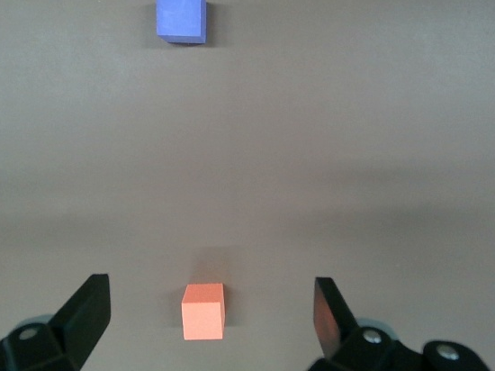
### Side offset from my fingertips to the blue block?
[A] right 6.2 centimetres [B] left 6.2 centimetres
[B]

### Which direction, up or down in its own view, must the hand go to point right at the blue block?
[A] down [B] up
[B]

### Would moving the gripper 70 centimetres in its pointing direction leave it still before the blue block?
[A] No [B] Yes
[A]

